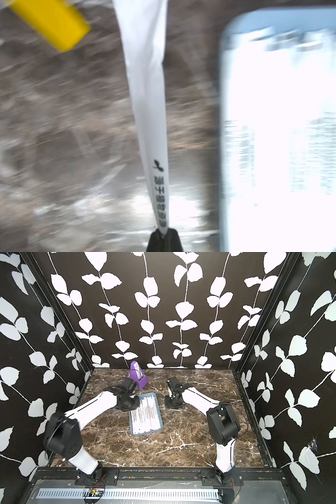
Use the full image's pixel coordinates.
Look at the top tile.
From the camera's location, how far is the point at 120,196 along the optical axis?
0.658 feet

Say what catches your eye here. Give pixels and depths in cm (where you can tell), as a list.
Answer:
- yellow block [42, 9]: 14.9 cm
- single straw [146, 86]

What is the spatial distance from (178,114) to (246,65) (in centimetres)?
8.1

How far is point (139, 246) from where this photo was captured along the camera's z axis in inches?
8.29

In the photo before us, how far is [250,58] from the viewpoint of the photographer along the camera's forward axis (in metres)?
0.192

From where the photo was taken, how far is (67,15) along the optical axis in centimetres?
16.1

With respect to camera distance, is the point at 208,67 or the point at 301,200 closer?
the point at 208,67

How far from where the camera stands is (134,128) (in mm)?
194

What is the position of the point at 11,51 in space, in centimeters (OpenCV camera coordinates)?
(-14.8, -6.6, 17.1)

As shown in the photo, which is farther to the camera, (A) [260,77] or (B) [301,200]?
(B) [301,200]

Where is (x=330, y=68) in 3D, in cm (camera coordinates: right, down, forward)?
(17.2, -5.6, 20.6)

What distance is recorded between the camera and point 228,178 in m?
0.203

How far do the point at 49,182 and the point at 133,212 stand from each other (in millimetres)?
95

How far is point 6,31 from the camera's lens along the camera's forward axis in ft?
0.553

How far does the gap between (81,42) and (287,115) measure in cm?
22.1

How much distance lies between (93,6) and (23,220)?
0.218 metres

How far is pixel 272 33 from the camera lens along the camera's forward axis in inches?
7.46
